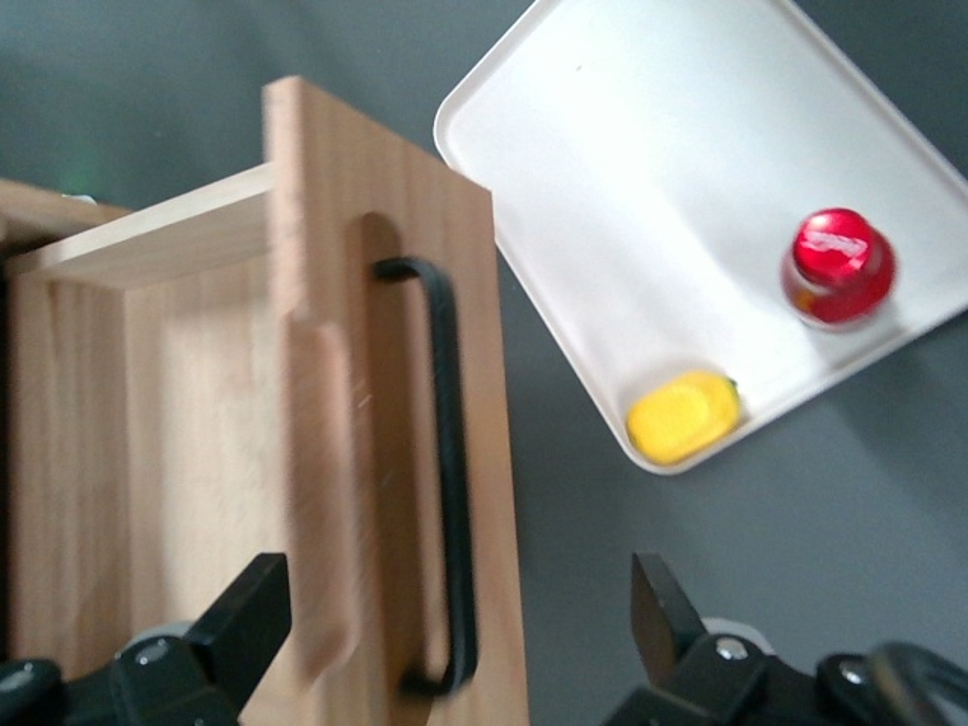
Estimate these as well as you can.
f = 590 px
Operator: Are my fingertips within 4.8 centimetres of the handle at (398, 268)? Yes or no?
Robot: No
